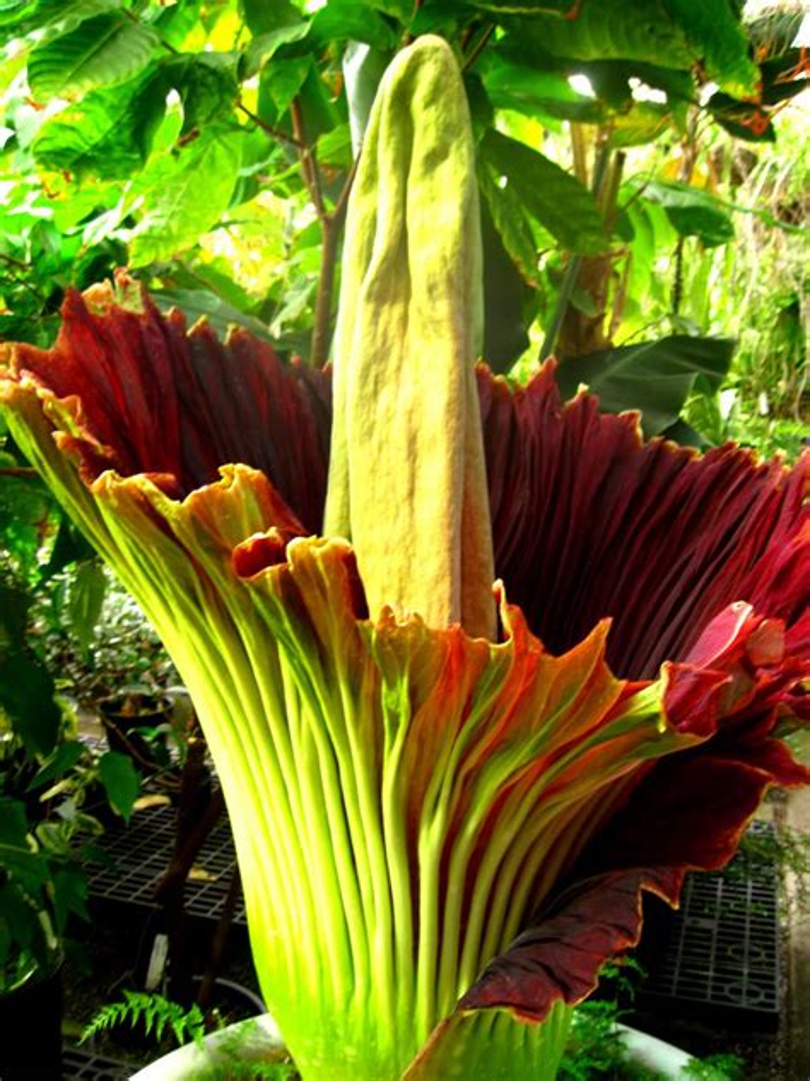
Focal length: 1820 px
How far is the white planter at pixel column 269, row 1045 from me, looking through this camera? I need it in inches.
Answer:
Estimated at 77.1 in.
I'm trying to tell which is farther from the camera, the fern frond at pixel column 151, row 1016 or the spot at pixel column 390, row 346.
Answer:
Farther: the fern frond at pixel column 151, row 1016
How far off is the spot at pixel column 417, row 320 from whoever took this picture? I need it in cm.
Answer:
Looks like 167.0 cm.
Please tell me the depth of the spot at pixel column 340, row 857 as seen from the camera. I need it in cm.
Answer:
Roughly 165.7 cm from the viewpoint.
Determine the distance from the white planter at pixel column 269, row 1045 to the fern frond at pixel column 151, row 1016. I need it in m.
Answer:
Around 0.169 m, point to point.
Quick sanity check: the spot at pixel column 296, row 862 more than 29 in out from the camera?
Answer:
Yes.
